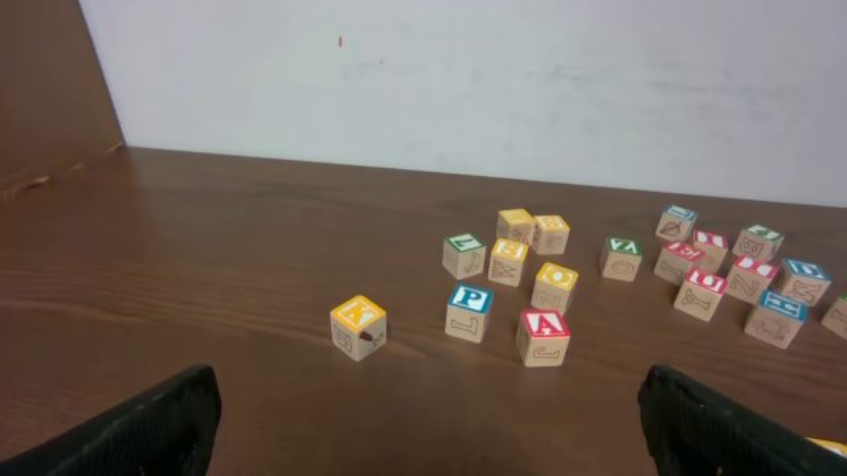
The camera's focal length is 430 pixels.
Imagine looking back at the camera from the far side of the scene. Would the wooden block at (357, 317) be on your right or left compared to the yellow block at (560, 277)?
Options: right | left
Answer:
right
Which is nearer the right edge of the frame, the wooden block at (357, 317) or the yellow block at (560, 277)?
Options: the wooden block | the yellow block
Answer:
the yellow block
